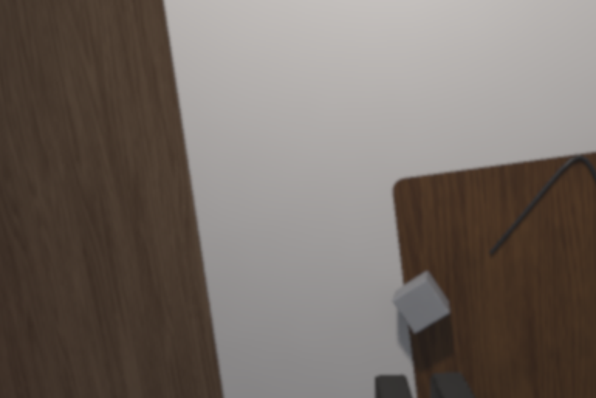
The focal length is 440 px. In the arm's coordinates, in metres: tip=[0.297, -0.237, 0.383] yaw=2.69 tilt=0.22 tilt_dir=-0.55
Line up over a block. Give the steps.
Block: at (421, 302)
Spot straight below the gripper: (432, 250)
Offset right in the picture ≈ -0.008 m
Offset up in the picture ≈ -0.043 m
Picture right, in the arm's axes = (cos(yaw), sin(yaw)) = (cos(2.69), sin(2.69)) = (-0.900, 0.436)
Picture up, in the arm's axes = (-sin(yaw), cos(yaw)) = (-0.436, -0.900)
Move = offset right * picture right + offset up * picture up = -0.008 * (-0.900, 0.436) + (-0.043) * (-0.436, -0.900) = (0.026, 0.035) m
Goal = tip + move = (0.297, -0.237) + (0.026, 0.035) = (0.323, -0.202) m
Length of the move = sqrt(0.026^2 + 0.035^2) = 0.044 m
Lined up already (within 0.02 m)? 0.044 >= 0.02, so no
